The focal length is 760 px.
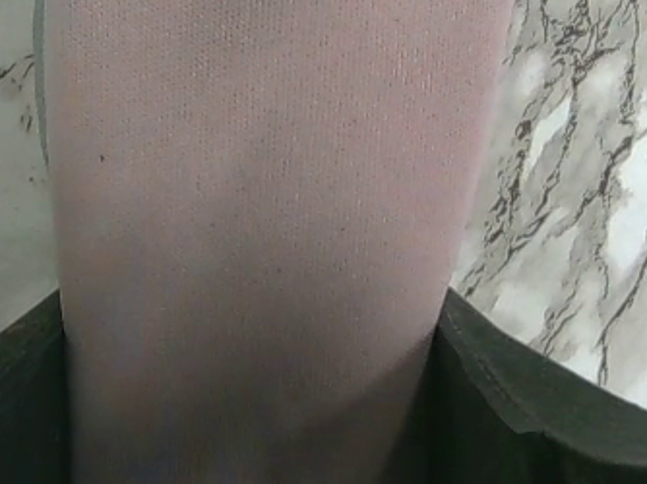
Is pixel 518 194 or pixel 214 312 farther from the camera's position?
pixel 518 194

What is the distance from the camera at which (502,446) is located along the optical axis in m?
0.079

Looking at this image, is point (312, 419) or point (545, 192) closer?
point (312, 419)

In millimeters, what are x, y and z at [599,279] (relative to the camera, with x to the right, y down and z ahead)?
(69, 9, 195)

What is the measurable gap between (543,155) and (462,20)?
89mm

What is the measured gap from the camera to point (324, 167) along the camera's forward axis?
100 millimetres

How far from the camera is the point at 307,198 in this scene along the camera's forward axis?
0.333 feet

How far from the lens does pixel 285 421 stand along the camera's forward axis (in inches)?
4.39

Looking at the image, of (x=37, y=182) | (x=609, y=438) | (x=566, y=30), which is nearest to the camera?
(x=609, y=438)

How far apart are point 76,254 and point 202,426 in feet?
0.101

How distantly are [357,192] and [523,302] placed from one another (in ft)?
0.332

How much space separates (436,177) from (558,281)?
99mm

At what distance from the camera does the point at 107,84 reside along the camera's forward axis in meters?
0.096

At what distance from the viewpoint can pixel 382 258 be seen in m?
0.105

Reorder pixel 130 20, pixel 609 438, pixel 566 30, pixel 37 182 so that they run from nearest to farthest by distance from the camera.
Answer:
1. pixel 609 438
2. pixel 130 20
3. pixel 37 182
4. pixel 566 30

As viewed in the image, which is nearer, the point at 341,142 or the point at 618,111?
the point at 341,142

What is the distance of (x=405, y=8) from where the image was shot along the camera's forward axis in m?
0.096

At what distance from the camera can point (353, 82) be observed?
0.098 meters

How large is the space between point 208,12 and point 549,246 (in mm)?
121

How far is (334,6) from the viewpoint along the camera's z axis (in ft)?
0.310

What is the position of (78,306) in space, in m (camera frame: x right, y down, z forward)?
(-0.035, 0.009, 0.108)

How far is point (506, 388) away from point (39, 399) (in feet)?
0.197

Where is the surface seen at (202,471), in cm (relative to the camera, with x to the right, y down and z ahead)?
(-1.8, 3.4, 11.4)
